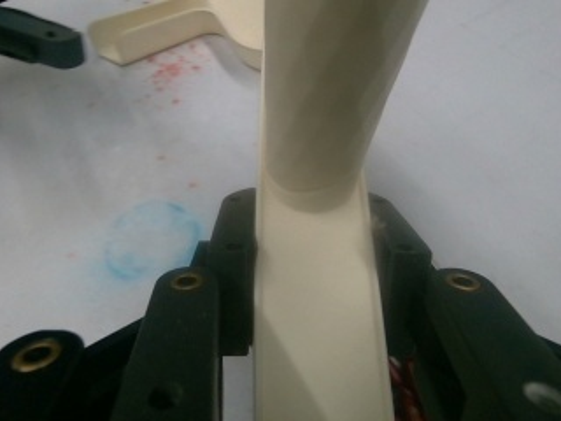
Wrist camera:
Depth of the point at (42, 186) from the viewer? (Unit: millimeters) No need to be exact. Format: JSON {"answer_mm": 215}
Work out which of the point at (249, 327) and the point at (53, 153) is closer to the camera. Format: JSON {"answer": "point at (249, 327)"}
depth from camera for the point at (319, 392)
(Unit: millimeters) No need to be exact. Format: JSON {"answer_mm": 72}
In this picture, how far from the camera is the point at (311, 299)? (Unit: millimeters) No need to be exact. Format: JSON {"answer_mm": 82}
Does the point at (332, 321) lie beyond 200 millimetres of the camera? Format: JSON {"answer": false}
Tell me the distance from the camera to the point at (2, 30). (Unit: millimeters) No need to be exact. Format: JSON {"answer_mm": 154}
